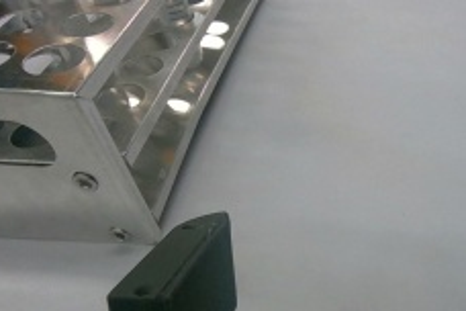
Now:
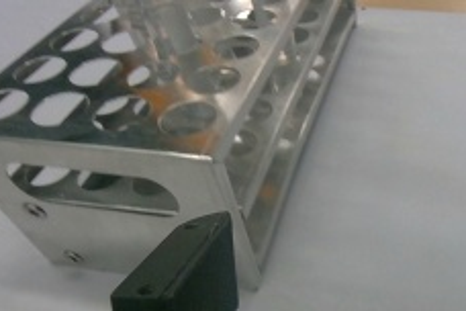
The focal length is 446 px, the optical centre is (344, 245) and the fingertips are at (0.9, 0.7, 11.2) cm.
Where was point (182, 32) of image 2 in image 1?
out of view
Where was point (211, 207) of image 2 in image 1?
[88, 151]
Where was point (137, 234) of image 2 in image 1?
[21, 190]
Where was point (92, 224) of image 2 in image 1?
out of view
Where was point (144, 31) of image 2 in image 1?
out of view
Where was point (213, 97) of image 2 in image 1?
[83, 39]
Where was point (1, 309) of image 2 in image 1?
out of view
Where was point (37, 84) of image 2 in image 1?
out of view
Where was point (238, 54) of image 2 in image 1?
[115, 3]
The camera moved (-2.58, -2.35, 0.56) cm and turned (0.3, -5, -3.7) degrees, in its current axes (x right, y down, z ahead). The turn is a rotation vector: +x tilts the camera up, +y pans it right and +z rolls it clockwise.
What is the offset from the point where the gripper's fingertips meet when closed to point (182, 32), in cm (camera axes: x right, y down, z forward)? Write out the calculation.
Same point in image 1: out of view, so can't triangulate
Depth ≈ 17.7 cm
Right of the camera = (x - centre x) * depth / focal length = (182 - 344) * 17.7 / 446 = -6.4 cm
Down from the camera = (y - centre y) * depth / focal length = (32 - 245) * 17.7 / 446 = -8.5 cm
From the fingertips = (right, down, depth) - fingertips = (-6.4, -8.5, 17.7) - (0.9, 0.7, 11.2) = (-7.3, -9.2, 6.5) cm
Would closing now pinch that exact spot? no
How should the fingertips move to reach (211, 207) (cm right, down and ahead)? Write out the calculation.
Same point in image 1: (88, 151)
Lens distortion: small
Without the rotation = (88, 151) rotated by (-0.3, 5, 3.7) degrees = (144, 143)
Parallax in x = 144 - 211 = -67 px
Pixels from centre = 144 - 344 = -200 px
Depth = (focal length * move right - pixels from centre * move ahead) / parallax = (446 * (-2.58) - (-200) * 0.56) / (-67) = (-1150.68 - (-112)) / (-67) = -1038.68 / (-67) = 15.5 cm
Right of the camera = (x - centre x) * depth / focal length = (211 - 344) * 15.5 / 446 = -4.6 cm
Down from the camera = (y - centre y) * depth / focal length = (207 - 245) * 15.5 / 446 = -1.3 cm
From the fingertips = (right, down, depth) - fingertips = (-4.6, -1.3, 15.5) - (0.9, 0.7, 11.2) = (-5.5, -2.0, 4.3) cm
Would closing now pinch that exact spot? no
